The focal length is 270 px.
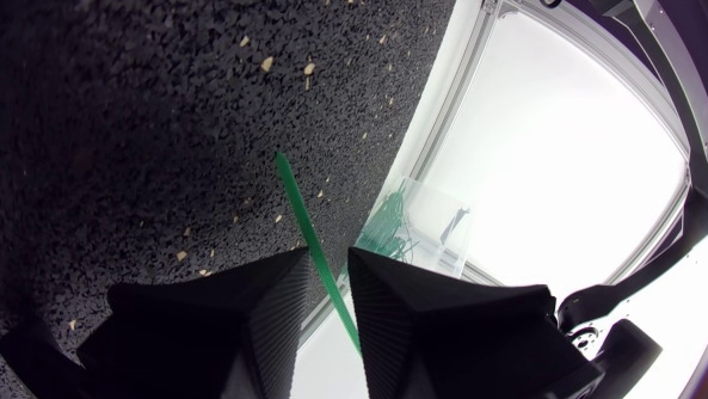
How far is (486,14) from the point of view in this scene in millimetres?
427

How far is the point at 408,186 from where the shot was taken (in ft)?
1.835

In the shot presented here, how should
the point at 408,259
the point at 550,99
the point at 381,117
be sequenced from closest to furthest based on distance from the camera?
the point at 381,117 → the point at 408,259 → the point at 550,99

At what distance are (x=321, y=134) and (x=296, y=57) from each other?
50mm

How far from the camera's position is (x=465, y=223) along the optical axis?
1.581ft

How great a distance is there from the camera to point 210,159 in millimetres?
71

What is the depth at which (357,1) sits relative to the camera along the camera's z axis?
3.35 inches

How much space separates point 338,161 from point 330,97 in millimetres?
57

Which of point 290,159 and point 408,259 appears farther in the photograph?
point 408,259

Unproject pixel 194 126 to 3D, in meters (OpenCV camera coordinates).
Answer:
(-0.041, -0.018, 0.059)

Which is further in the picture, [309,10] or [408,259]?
[408,259]

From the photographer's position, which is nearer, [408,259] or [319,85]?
[319,85]

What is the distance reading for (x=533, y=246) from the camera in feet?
2.151

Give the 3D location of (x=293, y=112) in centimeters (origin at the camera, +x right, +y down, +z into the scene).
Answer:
(-2.2, -3.2, 9.5)

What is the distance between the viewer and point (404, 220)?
18.57 inches

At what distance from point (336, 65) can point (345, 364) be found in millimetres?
589

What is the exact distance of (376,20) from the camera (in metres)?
0.106

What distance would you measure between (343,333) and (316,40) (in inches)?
24.08

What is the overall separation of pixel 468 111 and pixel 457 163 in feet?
0.456

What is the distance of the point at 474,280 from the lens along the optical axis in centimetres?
74.7

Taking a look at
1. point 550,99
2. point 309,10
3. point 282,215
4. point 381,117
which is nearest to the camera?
point 309,10

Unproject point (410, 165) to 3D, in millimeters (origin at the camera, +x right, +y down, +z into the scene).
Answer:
(131, -78, 617)

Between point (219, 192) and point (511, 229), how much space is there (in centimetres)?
77.2
